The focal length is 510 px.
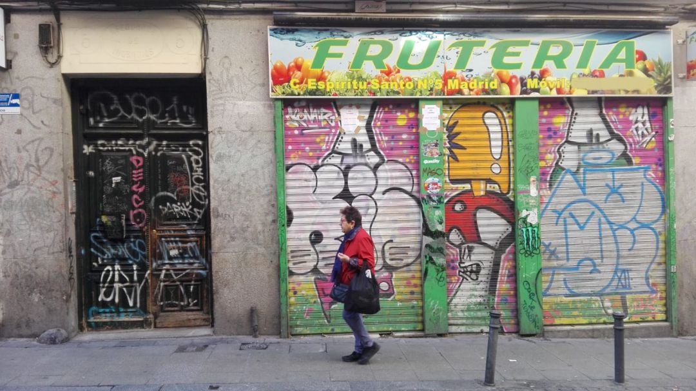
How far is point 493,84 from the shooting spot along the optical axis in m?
7.36

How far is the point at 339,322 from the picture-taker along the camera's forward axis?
7352mm

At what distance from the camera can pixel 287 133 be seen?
7312 millimetres

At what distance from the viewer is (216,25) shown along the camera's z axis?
718 cm

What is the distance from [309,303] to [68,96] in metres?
4.52

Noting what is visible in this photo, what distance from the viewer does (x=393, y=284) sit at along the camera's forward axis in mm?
7438

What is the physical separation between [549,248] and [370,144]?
120 inches

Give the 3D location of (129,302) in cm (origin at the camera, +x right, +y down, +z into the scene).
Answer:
(-325, 159, 767)

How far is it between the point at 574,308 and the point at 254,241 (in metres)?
4.77

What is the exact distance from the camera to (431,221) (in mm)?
7375

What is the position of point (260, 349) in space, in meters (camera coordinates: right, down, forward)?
(-1.14, 2.01, 6.72)

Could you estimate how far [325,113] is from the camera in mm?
7355

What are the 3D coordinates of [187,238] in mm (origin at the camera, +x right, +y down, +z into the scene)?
(-2401, 647, 7719)

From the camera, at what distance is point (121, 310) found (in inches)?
301

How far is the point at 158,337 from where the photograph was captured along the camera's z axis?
729 centimetres

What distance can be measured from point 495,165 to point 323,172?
2.52m

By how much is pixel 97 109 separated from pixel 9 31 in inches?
57.4

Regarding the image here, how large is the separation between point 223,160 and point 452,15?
382 centimetres
